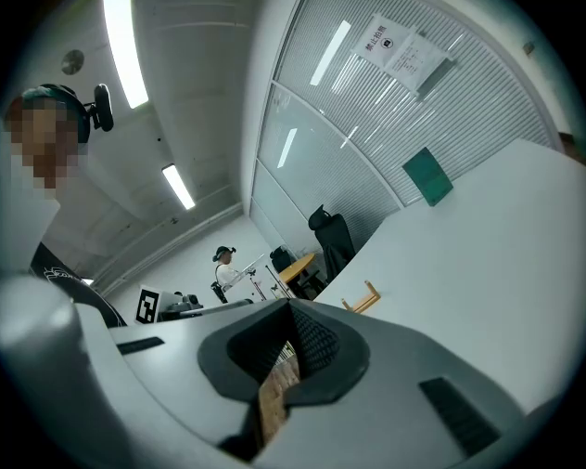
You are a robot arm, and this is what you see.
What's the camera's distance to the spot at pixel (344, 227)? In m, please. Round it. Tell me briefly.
1.1m.
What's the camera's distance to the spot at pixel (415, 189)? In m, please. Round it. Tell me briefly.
0.7m.
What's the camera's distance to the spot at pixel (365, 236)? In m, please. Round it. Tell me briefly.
1.3m.
